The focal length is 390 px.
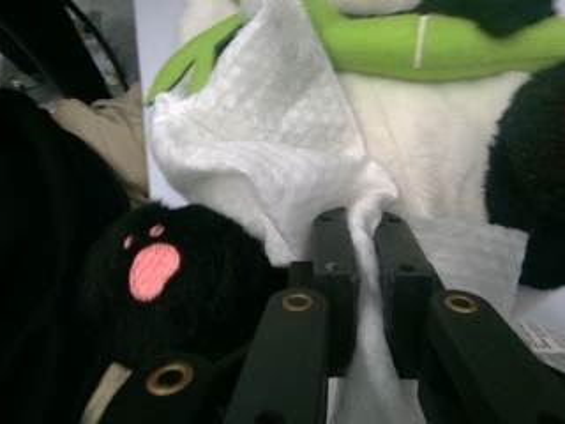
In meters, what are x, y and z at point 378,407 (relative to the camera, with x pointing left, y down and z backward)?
(-0.019, 0.038, -0.072)

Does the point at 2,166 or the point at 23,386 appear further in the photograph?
the point at 2,166

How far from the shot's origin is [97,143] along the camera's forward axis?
380mm

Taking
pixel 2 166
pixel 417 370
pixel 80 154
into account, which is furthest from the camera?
pixel 80 154

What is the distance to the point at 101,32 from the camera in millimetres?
1372

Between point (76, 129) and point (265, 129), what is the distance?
0.981ft

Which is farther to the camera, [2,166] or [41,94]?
[41,94]

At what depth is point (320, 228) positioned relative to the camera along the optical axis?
0.312 feet

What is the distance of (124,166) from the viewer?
377 millimetres

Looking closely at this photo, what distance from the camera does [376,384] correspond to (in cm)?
7.3

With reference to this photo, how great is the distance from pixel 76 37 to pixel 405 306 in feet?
1.894

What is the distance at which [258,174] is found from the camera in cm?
10.6

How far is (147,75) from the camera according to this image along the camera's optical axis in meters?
0.275

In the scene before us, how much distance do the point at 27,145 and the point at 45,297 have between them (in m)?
0.133

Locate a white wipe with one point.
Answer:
(271, 133)

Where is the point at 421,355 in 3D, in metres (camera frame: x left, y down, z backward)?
(-0.027, 0.028, -0.071)

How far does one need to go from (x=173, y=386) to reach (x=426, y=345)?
0.143 feet

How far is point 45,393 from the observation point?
29.1cm
